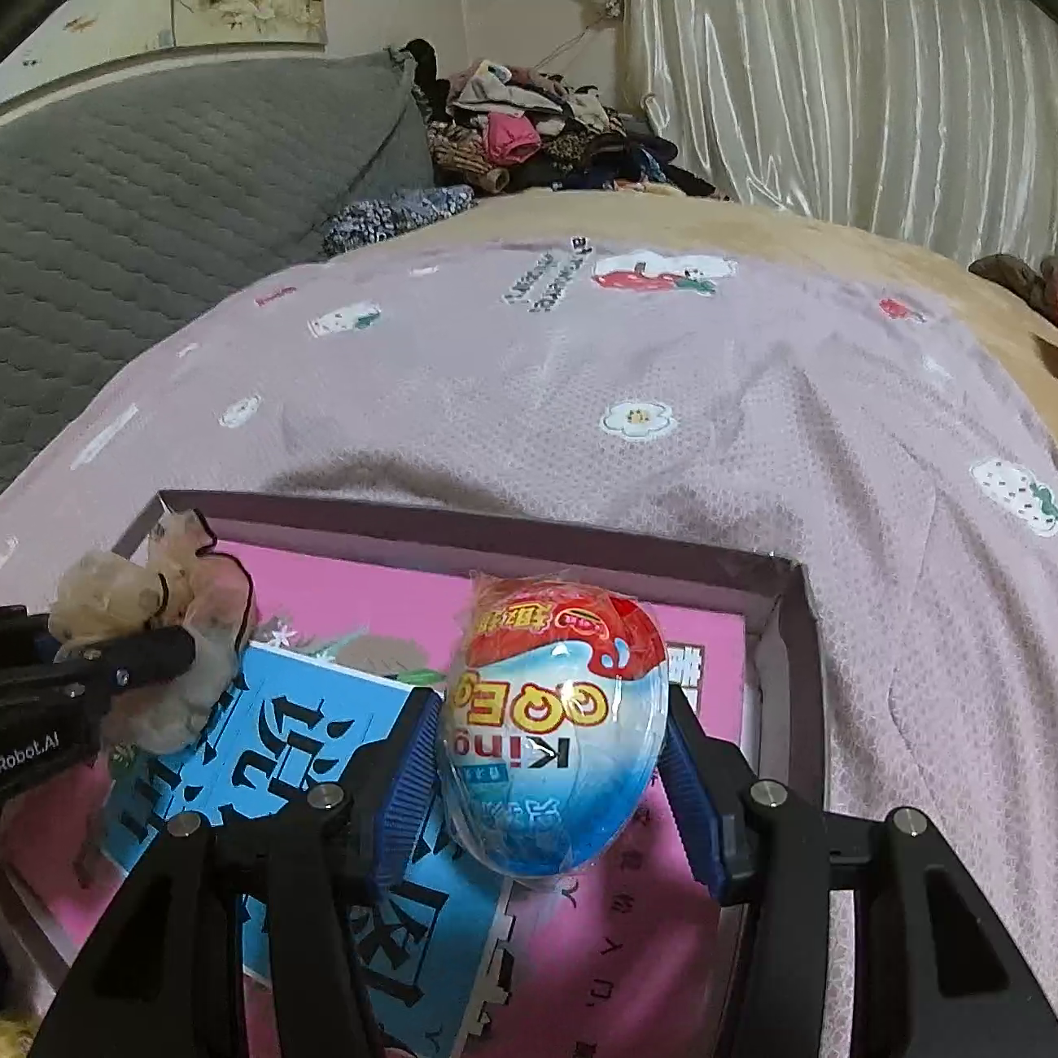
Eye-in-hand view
**Question:** With the camera turning leftward, would whatever is at the centre of the current view leave the shot earlier or later than the scrunchie?
**Answer:** earlier

**Question:** If columns are counted from the image's left edge, is the scrunchie's column number minus the foil-wrapped surprise egg at (553, 731)'s positive or negative?
**Answer:** negative

**Question:** If someone said the foil-wrapped surprise egg at (553, 731) is nearer the camera than the scrunchie, would they be right or wrong?
**Answer:** right

